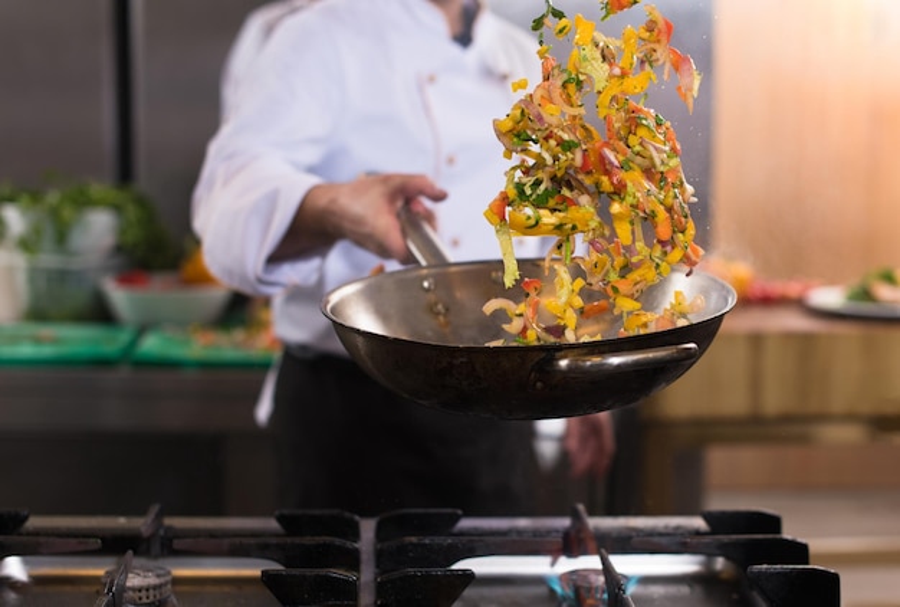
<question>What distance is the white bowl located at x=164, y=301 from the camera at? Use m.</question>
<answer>3.28</answer>
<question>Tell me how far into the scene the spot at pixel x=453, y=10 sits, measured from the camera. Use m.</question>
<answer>2.42</answer>
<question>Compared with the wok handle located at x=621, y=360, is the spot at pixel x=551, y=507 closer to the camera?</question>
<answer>No</answer>
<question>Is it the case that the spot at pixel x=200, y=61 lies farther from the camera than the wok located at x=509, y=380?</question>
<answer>Yes</answer>
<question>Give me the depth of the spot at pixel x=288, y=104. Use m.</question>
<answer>2.36</answer>
